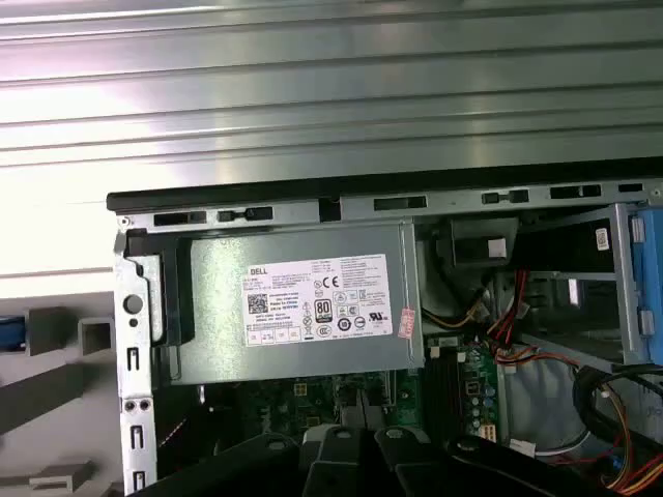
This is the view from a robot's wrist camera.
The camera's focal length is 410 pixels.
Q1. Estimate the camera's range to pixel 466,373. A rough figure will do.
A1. 0.35m

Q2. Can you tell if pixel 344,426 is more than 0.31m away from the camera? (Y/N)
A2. N

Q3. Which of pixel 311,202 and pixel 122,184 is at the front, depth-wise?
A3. pixel 311,202

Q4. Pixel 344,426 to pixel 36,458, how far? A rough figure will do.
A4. 0.38m

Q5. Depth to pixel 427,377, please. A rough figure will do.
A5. 0.35m

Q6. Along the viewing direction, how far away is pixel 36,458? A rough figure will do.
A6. 0.36m

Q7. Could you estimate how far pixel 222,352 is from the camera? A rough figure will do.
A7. 0.21m

